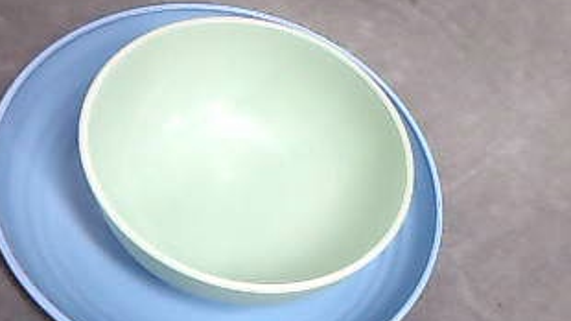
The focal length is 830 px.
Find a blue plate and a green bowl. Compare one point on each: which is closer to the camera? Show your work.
Blue plate: at (56, 240), depth ≈ 35.9 cm
Green bowl: at (247, 159), depth ≈ 40.3 cm
Comparison: 35.9 < 40.3
Closer to the camera: blue plate
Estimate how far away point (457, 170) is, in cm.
44.7
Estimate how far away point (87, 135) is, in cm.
33.6
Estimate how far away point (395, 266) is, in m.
0.391
